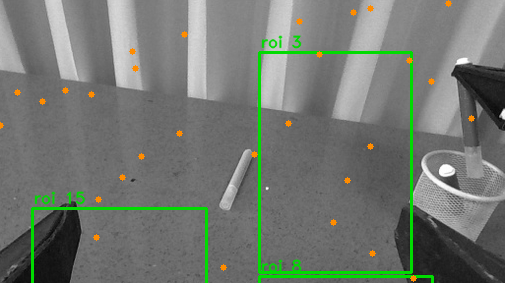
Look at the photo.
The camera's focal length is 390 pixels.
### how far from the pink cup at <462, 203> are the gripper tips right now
The pink cup at <462, 203> is located 16.2 inches from the end effector's fingertips.

